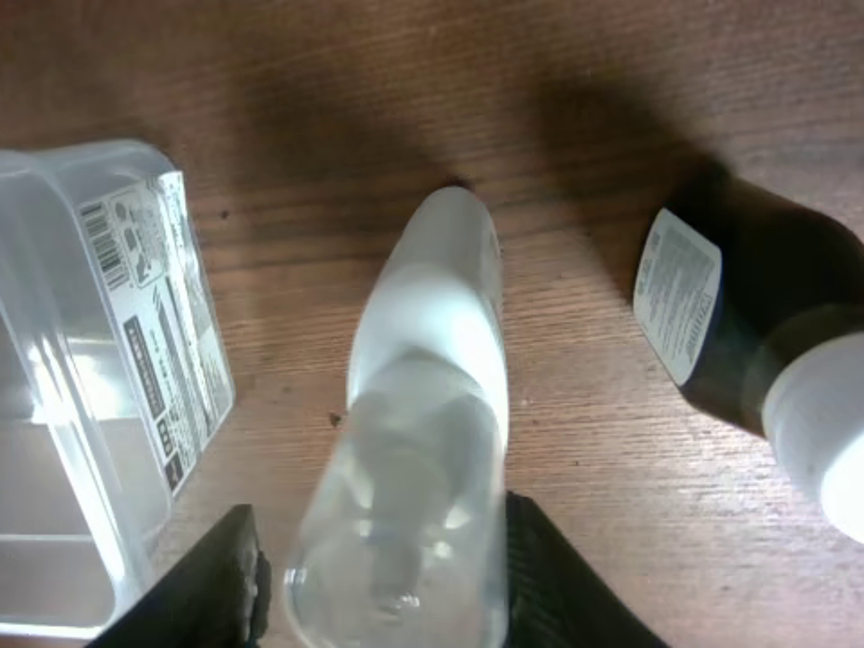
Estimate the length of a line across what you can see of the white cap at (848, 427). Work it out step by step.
Actual span ≈ 3.1 cm
Edge pixels: (848, 337), (848, 535)
Span in pixels = 535 − 337 = 198 px
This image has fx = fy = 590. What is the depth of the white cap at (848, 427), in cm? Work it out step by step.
Depth = focal length × actual span ÷ span in pixels = 590 × 3.1 ÷ 198 = 9.2 cm
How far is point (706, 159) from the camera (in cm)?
17.2
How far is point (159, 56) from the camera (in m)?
0.191
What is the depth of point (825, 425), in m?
0.089
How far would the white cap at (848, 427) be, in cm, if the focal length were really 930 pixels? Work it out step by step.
Depth = focal length × actual span ÷ span in pixels = 930 × 3.1 ÷ 198 = 14.6 cm
